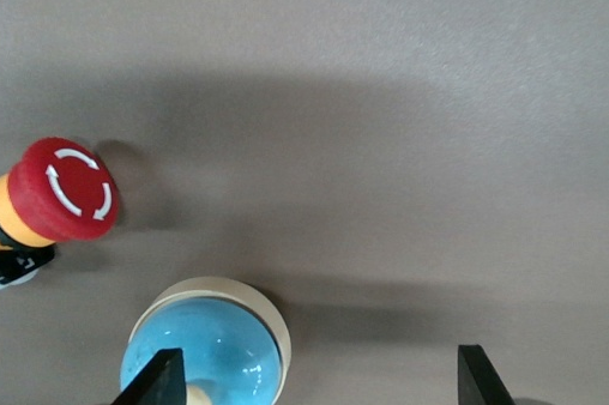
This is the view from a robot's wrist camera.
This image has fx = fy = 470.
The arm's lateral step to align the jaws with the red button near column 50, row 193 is 3 in to the left.
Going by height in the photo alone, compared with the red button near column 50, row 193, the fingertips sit lower.
